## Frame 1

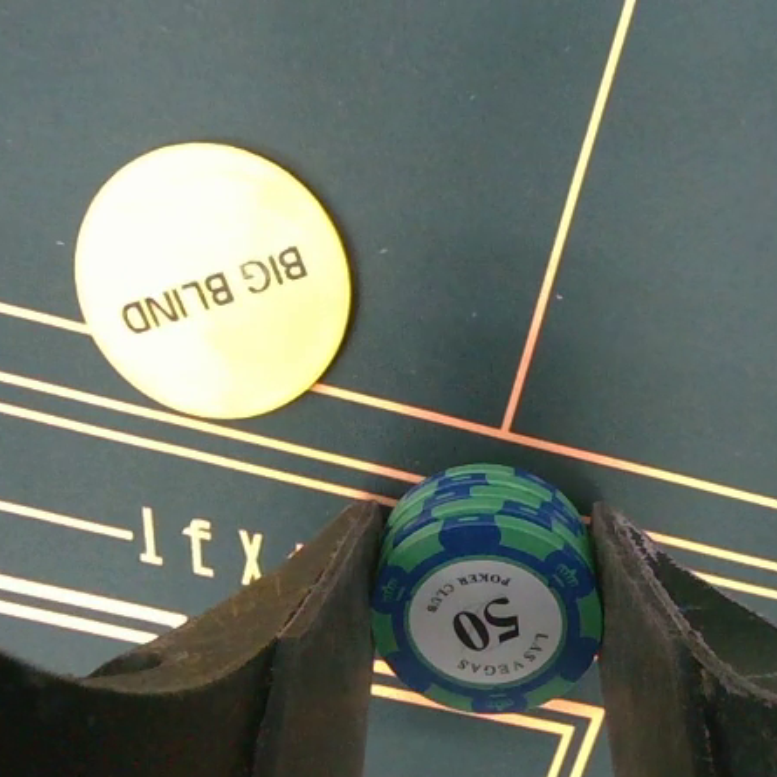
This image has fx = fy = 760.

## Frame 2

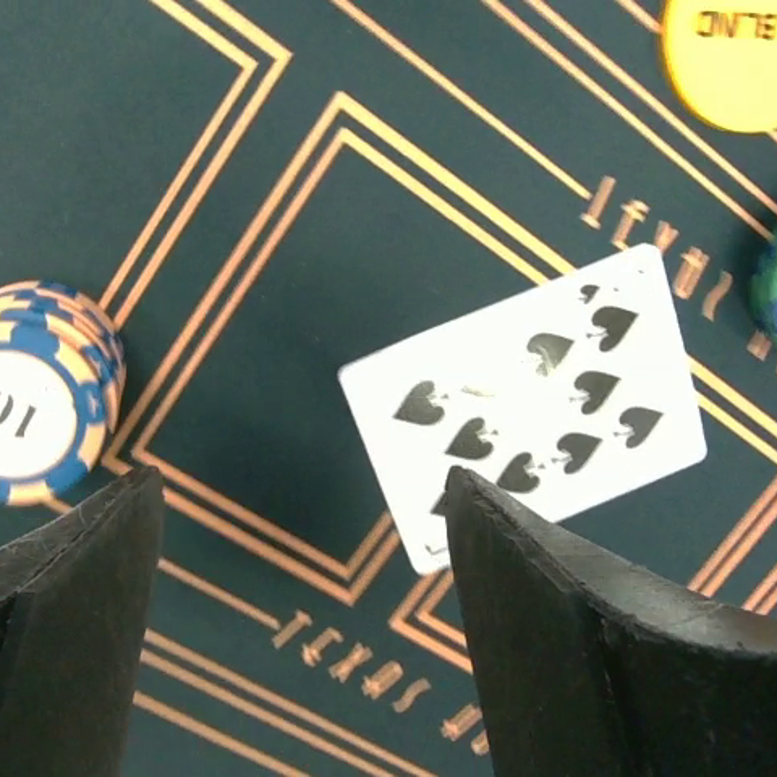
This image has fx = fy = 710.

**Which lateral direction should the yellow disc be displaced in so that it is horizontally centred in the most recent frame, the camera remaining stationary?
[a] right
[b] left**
[b]

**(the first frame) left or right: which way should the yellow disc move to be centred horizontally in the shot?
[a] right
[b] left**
[a]

